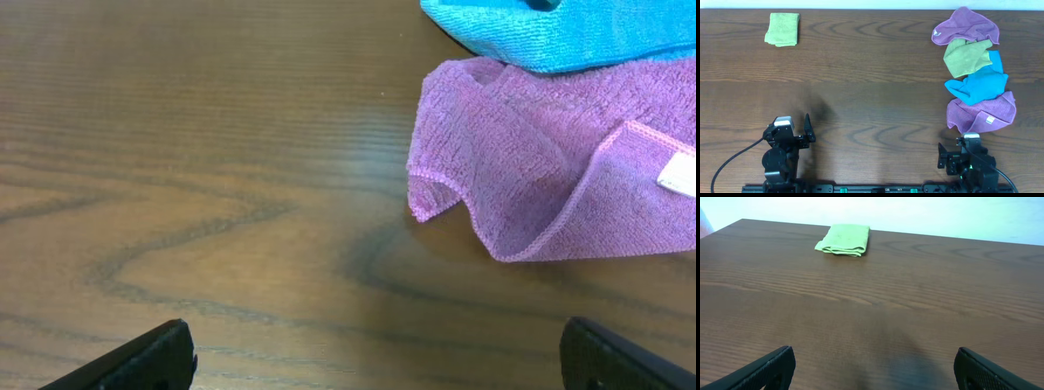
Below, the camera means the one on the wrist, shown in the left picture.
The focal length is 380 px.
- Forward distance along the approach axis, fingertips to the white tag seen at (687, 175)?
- I'd say 5.1in.
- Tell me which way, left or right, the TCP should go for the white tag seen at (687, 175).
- Hmm, right.
